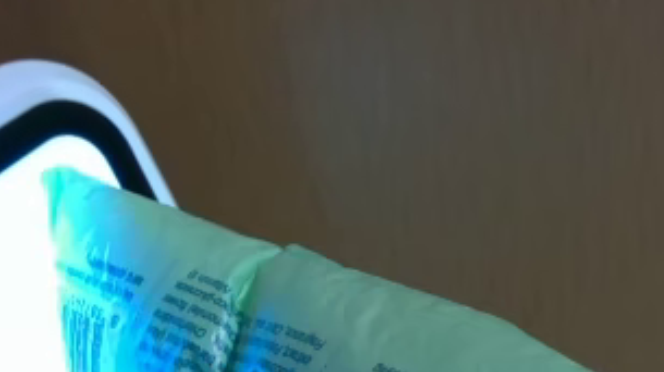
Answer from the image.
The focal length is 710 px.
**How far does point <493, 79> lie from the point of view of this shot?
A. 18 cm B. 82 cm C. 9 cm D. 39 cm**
A

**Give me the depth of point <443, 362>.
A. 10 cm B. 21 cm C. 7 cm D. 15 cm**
C

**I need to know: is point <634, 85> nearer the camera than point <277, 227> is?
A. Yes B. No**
A

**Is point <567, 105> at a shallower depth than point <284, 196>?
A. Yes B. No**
A

